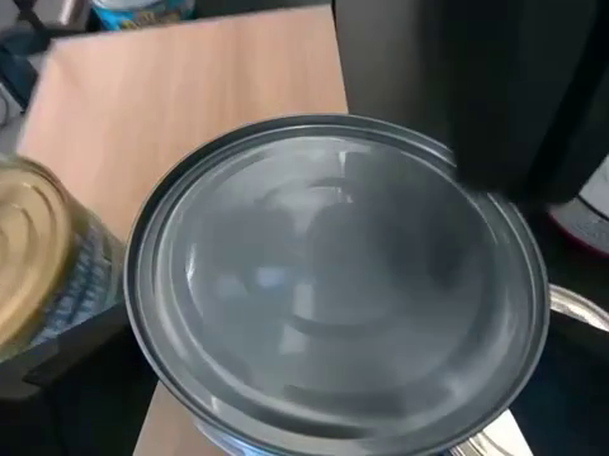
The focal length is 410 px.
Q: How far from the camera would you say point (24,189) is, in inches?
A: About 5.3in.
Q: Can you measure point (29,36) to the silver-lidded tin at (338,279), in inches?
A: About 13.8in.
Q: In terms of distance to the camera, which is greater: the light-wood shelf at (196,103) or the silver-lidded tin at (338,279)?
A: The light-wood shelf.
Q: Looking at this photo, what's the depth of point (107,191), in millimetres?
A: About 222mm.
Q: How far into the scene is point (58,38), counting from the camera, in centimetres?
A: About 30.9cm.
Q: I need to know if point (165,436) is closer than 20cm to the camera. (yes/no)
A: Yes.
